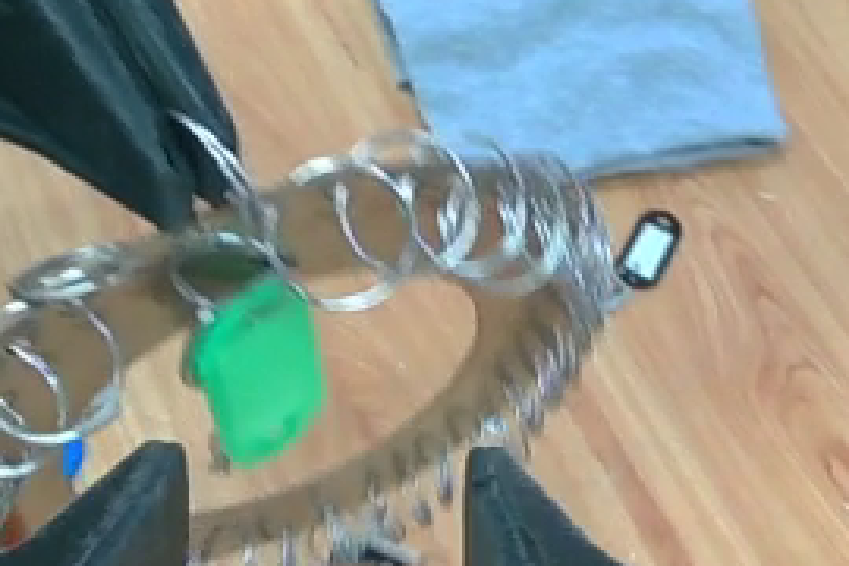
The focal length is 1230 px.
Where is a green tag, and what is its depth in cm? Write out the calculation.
Position in the image: (253, 356)
Edges: (206, 396), (315, 347)
Apparent size = √((315 - 206)² + (396 - 347)²) = 120 px
Actual size ≈ 1.9 cm
Depth = focal length · actual size / apparent size = 1230 · 1.9 / 120 = 19.5 cm
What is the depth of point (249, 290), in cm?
18.4
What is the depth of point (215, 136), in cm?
17.1
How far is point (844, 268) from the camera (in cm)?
59.1
